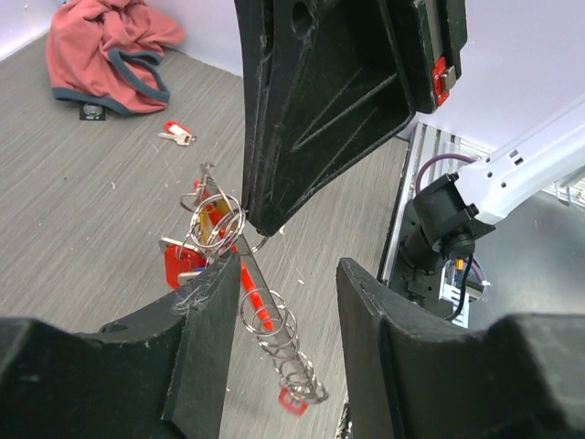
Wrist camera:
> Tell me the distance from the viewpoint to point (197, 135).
About 23.0 in
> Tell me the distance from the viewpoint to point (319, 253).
About 19.9 in
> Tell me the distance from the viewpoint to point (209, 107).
About 24.7 in
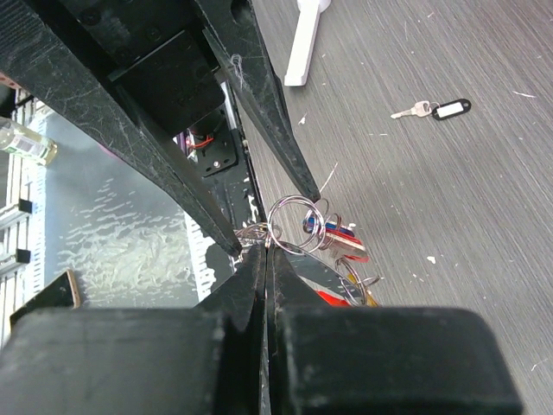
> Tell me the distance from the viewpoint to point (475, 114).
About 17.3 in
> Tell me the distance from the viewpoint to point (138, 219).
About 23.8 in
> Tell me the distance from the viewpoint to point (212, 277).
About 20.3 in
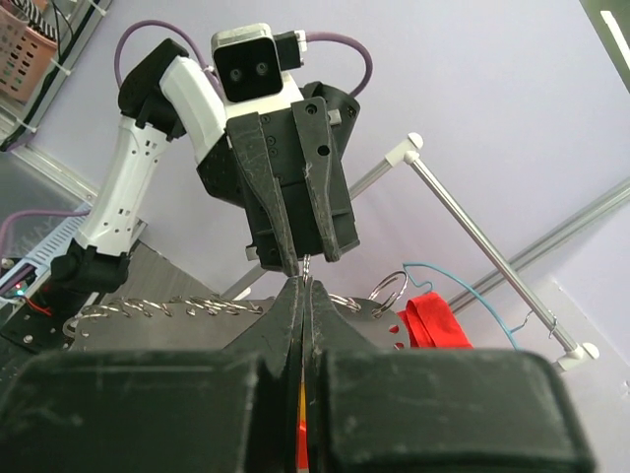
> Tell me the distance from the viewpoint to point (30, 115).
About 29.3 in
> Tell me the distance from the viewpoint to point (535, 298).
About 25.7 in
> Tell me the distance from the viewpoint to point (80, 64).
About 28.0 in
